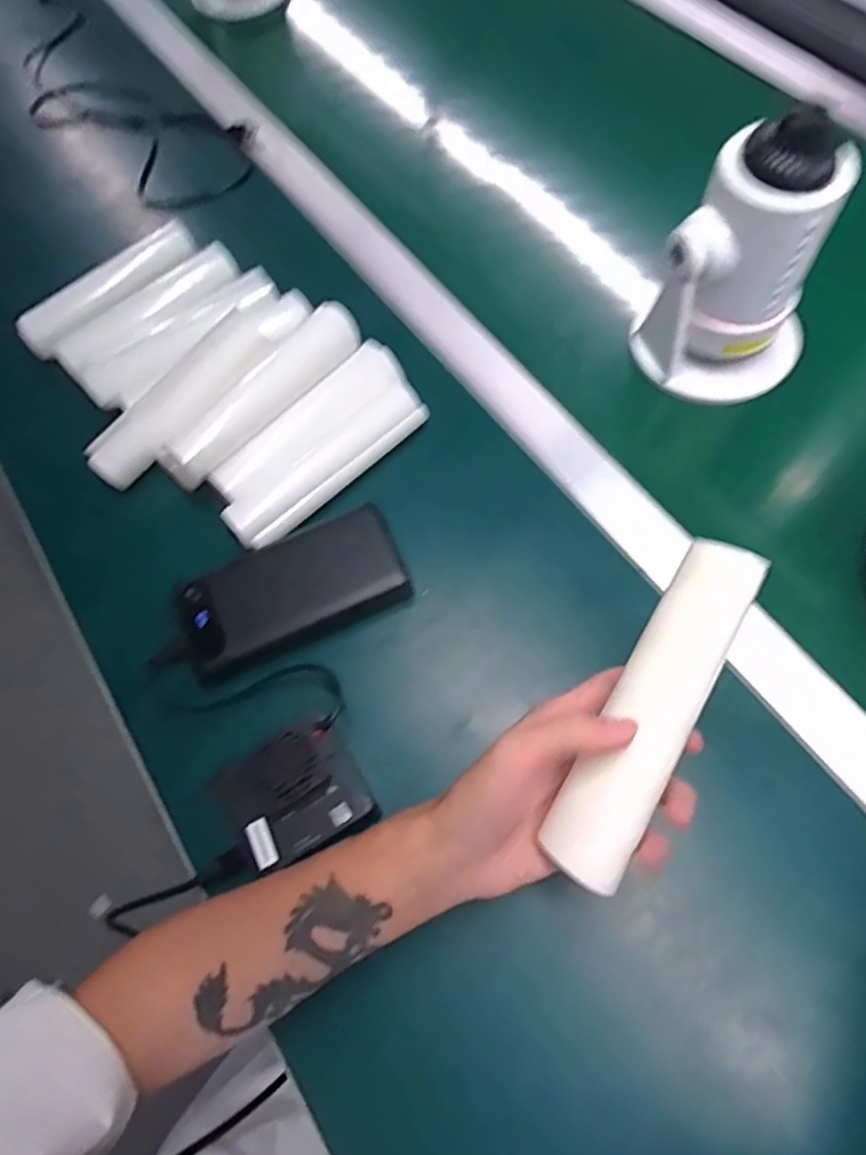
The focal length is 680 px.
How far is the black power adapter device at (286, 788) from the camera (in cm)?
39.5
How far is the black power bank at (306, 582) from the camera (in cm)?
46.9
